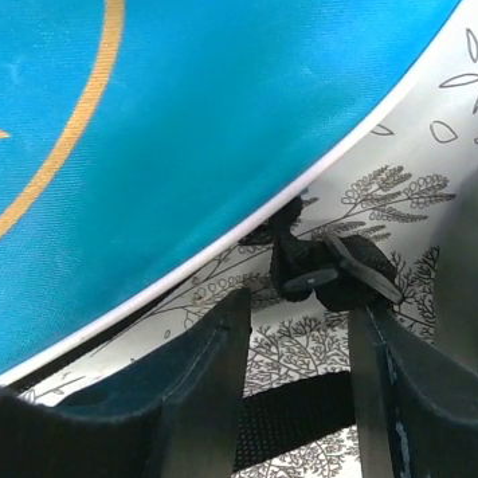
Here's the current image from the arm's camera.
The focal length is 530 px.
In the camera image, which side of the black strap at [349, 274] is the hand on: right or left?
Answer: left
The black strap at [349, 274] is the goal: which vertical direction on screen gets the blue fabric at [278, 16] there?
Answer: down
